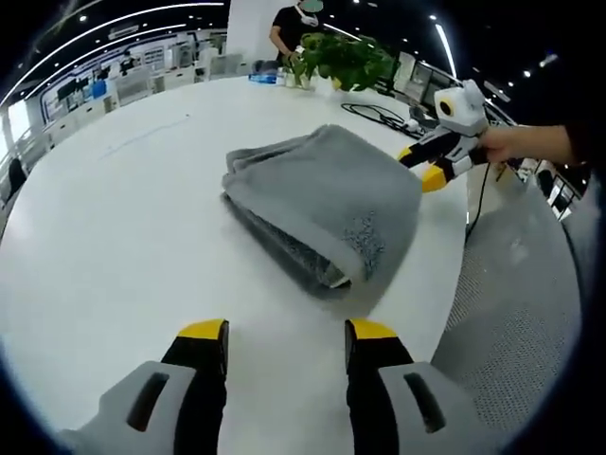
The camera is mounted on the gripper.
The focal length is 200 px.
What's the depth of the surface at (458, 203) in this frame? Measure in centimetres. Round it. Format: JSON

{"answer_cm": 30}

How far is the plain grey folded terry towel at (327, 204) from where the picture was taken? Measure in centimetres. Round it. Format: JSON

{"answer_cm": 15}

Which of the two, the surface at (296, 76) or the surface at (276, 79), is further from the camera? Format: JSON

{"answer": "surface at (276, 79)"}

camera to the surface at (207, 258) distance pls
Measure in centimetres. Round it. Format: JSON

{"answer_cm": 16}

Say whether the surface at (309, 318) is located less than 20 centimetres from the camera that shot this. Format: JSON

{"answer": true}

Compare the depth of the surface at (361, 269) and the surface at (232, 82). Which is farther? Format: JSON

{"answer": "surface at (232, 82)"}

